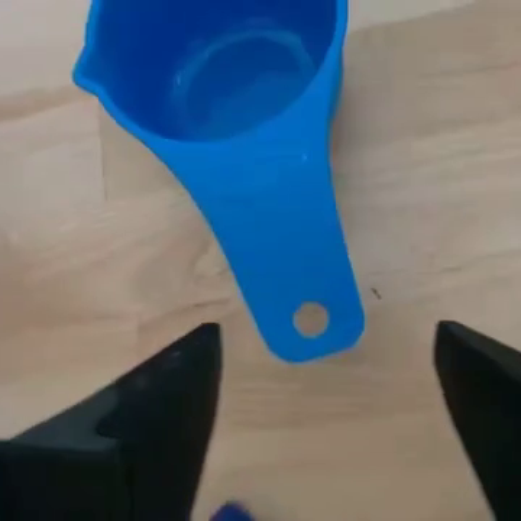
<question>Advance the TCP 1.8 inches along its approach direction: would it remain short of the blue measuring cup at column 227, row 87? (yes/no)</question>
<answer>Yes.</answer>
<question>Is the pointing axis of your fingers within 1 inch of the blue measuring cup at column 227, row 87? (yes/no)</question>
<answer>No.</answer>
